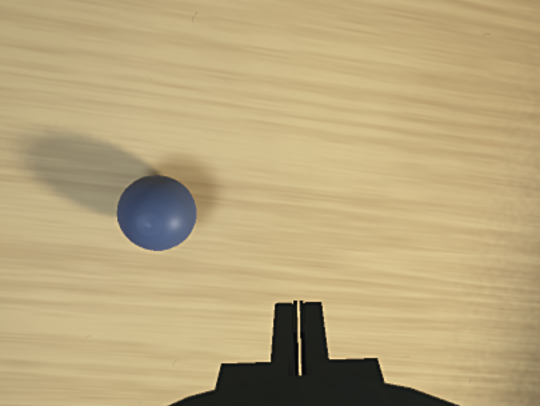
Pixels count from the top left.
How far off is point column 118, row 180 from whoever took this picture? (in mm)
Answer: About 282 millimeters.
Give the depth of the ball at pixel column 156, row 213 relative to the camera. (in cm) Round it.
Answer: About 24 centimeters.
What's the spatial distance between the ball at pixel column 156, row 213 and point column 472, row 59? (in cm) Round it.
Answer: 20 centimeters or so.
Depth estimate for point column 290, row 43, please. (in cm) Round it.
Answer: I'd estimate 26 centimeters.
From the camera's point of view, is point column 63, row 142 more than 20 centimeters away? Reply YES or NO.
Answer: YES
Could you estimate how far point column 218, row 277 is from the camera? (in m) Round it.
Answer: 0.30 meters or so.
